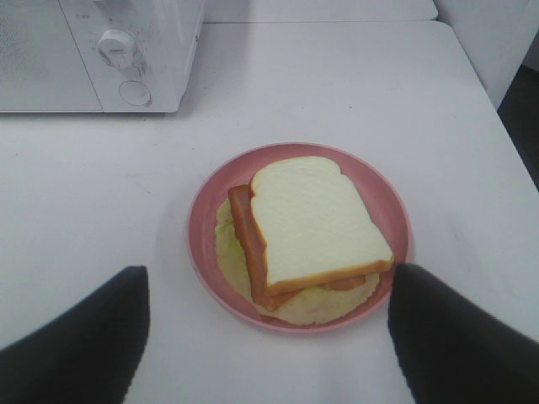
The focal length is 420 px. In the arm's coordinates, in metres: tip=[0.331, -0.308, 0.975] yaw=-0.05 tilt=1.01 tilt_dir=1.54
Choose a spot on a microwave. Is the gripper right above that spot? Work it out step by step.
Microwave: pixel (127, 50)
Going straight down, the gripper lands: below the picture
Offset right in the picture ≈ -0.145 m
Offset up in the picture ≈ 0.331 m
Picture right, in the arm's axes = (cos(yaw), sin(yaw)) = (cos(-0.05), sin(-0.05)) = (0.999, -0.050)
Picture up, in the arm's axes = (-sin(yaw), cos(yaw)) = (0.050, 0.999)
Move = offset right × picture right + offset up × picture up = -0.145 × (0.999, -0.050) + 0.331 × (0.050, 0.999) = (-0.128, 0.338) m
Goal = tip + move = (0.331, -0.308) + (-0.128, 0.338) = (0.203, 0.030) m
Length of the move = √((-0.128)² + 0.338²) = 0.361 m
Lined up (within 0.02 m)? 0.361 ≥ 0.02, so no
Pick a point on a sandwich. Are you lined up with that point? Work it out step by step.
Sandwich: pixel (316, 222)
Going straight down, the gripper lands: below the picture
Offset right in the picture ≈ 0.043 m
Offset up in the picture ≈ 0.149 m
Picture right, in the arm's axes = (cos(yaw), sin(yaw)) = (cos(-0.05), sin(-0.05)) = (0.999, -0.050)
Picture up, in the arm's axes = (-sin(yaw), cos(yaw)) = (0.050, 0.999)
Move = offset right × picture right + offset up × picture up = 0.043 × (0.999, -0.050) + 0.149 × (0.050, 0.999) = (0.050, 0.147) m
Goal = tip + move = (0.331, -0.308) + (0.050, 0.147) = (0.381, -0.161) m
Length of the move = √(0.050² + 0.147²) = 0.155 m
Lined up (within 0.02 m)? 0.155 ≥ 0.02, so no
